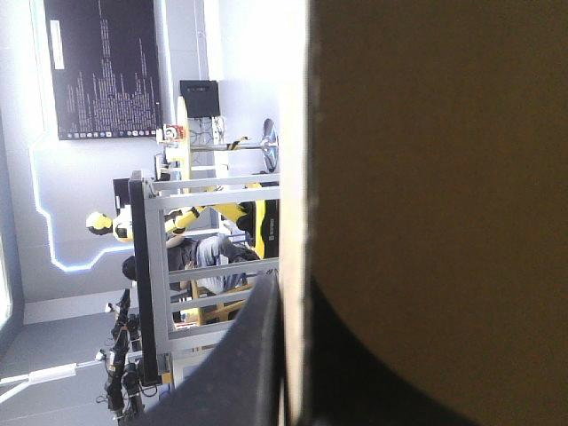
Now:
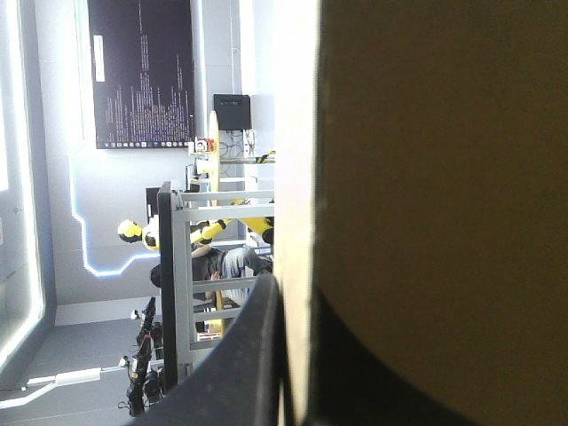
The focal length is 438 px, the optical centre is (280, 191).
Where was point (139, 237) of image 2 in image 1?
[109, 229]
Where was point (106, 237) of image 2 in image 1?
[73, 231]
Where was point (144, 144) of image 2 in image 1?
[109, 133]
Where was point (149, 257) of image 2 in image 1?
[121, 250]
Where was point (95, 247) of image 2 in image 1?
[62, 241]
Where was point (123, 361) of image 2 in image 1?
[100, 355]
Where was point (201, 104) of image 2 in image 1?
[168, 91]
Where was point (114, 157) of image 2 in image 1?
[78, 148]
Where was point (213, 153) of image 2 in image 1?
[183, 140]
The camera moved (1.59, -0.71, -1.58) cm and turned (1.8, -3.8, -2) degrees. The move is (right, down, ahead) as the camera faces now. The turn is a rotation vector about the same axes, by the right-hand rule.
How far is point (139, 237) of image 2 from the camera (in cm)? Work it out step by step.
Match in image 1: (109, 229)
Lens distortion: small
Without the rotation = (109, 229) rotated by (-1.8, 3.8, 2) degrees = (140, 236)
Shift in x = 140 - 139 = 1 px, too small to triangulate
Estimated depth ≈ 351.0 cm
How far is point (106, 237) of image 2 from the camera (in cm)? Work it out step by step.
Match in image 1: (73, 231)
Lens distortion: small
Without the rotation = (73, 231) rotated by (-1.8, 3.8, 2) degrees = (105, 237)
Shift in x = 105 - 106 = -1 px, too small to triangulate
Estimated depth ≈ 570.6 cm
